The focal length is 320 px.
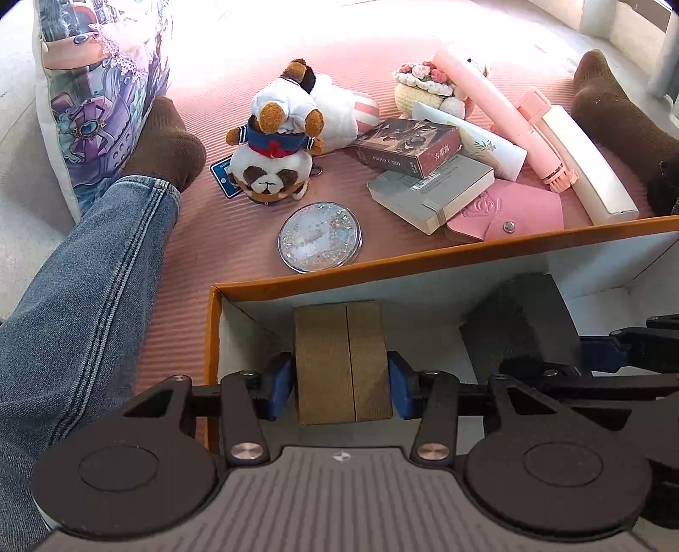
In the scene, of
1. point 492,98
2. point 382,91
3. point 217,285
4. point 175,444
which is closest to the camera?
point 175,444

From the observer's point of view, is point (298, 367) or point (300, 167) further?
point (300, 167)

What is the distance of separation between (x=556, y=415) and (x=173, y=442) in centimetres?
9.3

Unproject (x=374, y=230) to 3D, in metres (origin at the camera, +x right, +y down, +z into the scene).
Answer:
(0.027, -0.044, 0.251)

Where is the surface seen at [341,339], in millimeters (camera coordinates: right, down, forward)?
(0, 23, 135)

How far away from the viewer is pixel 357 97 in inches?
10.19

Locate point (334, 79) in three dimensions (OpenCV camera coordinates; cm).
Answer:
(-0.8, -25.9, 33.6)

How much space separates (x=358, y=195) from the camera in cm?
26.6

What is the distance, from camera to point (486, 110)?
224 millimetres

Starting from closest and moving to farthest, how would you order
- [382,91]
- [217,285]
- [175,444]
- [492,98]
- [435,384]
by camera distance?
[175,444] → [435,384] → [217,285] → [492,98] → [382,91]

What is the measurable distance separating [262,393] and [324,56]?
0.45m

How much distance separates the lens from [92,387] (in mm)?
156

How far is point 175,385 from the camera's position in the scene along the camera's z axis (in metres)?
0.08

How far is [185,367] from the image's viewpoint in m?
0.23

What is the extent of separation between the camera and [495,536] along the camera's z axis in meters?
0.04

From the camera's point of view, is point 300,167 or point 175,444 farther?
point 300,167

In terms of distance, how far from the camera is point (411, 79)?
23.1 cm

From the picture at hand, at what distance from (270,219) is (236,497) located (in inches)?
9.70

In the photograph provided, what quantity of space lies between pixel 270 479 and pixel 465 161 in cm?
25.2

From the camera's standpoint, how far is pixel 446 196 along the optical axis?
0.21 meters

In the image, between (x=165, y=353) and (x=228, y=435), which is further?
(x=165, y=353)

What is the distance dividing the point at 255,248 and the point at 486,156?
21.2 centimetres

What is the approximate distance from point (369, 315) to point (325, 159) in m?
0.20
